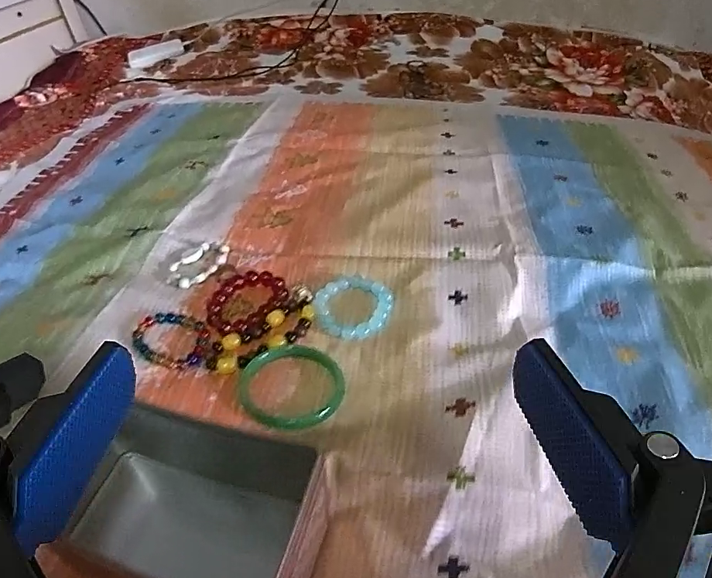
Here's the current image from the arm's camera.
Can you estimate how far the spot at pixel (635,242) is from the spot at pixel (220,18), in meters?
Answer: Estimated: 1.082 m.
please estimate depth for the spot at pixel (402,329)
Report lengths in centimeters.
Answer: 36.7 cm, roughly.
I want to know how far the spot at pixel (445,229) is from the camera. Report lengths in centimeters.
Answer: Close to 46.7 cm.
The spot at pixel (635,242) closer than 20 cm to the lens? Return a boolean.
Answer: false
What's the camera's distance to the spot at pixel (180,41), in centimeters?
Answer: Depth: 100.2 cm.
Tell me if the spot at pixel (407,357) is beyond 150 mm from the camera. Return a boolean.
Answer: true
